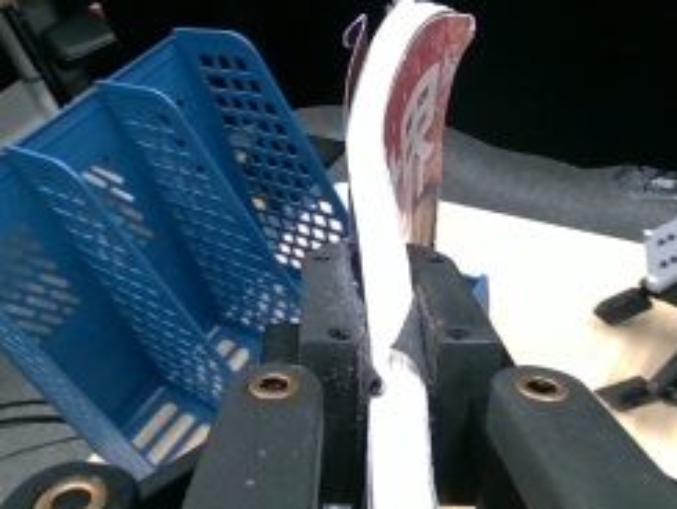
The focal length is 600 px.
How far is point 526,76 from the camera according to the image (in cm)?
146.7

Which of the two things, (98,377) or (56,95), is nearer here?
(98,377)

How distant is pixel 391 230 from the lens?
0.102 meters

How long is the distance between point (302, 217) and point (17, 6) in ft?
6.665

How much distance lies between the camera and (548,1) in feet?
4.298

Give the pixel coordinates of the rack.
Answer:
[136, 233]

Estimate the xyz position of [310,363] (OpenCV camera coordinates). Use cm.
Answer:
(-0.4, 1.5, 8.1)

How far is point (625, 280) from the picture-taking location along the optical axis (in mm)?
547

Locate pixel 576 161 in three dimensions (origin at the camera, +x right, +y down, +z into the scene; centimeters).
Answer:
(61.4, -23.9, 157.4)

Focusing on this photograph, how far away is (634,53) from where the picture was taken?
4.272 feet

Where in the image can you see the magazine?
[391, 208]

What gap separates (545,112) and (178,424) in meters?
1.290

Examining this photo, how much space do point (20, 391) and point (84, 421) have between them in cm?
116.1

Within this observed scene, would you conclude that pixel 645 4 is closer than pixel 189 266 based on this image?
No

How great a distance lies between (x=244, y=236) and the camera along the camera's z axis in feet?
1.503

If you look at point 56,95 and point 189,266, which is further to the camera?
point 56,95

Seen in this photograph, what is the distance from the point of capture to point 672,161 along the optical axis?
4.717 ft

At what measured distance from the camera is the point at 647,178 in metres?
1.485

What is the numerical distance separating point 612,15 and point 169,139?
1.168 meters
